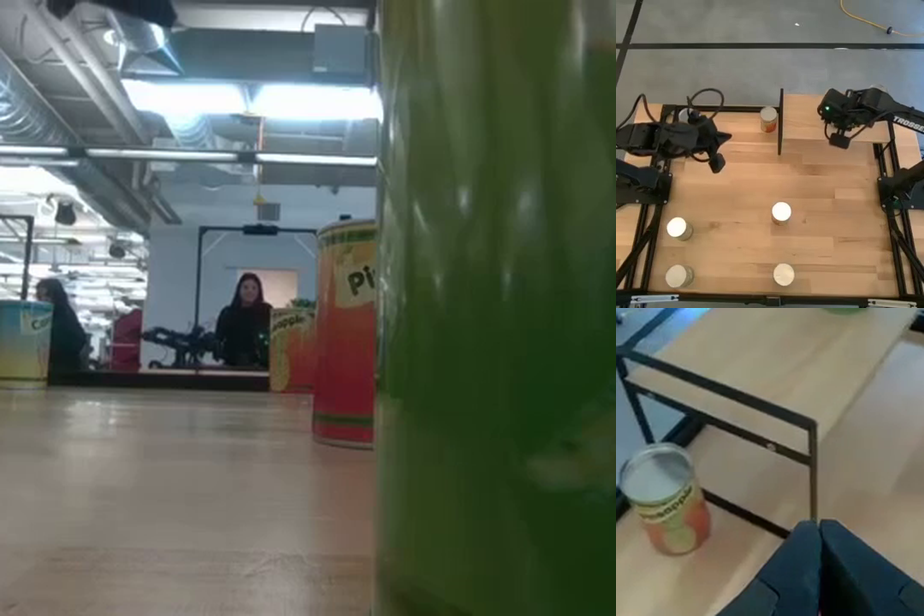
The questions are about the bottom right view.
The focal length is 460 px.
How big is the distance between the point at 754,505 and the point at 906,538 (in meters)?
0.162

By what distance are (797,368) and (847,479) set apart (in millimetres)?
156

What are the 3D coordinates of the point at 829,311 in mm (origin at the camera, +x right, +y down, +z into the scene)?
(61, -156, 476)

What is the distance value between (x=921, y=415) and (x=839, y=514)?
0.182 meters

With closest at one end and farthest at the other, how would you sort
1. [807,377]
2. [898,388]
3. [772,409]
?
1. [772,409]
2. [807,377]
3. [898,388]

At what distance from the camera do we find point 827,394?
0.397 meters

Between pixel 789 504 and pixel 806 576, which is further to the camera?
pixel 789 504

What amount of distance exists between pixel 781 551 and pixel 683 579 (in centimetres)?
39.1

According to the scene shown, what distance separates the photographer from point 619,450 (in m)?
1.720

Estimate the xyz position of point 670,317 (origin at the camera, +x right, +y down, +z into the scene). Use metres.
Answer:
(-0.484, -0.707, 2.246)

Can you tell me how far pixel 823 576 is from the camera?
0.088 metres

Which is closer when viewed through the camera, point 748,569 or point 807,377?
point 807,377

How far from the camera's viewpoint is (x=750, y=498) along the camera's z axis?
1.682 feet

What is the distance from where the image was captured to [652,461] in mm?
430

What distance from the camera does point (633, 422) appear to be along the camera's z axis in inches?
71.19

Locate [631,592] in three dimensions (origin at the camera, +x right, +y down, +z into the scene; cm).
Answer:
(-13.6, 12.7, 45.0)

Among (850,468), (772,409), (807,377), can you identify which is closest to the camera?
(772,409)

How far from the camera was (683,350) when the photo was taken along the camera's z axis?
17.77 inches

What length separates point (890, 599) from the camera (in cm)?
6.7

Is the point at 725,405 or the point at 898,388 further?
the point at 898,388

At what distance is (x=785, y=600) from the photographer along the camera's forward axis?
0.066m

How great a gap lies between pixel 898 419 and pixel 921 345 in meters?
0.159

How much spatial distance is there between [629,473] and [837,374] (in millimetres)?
209
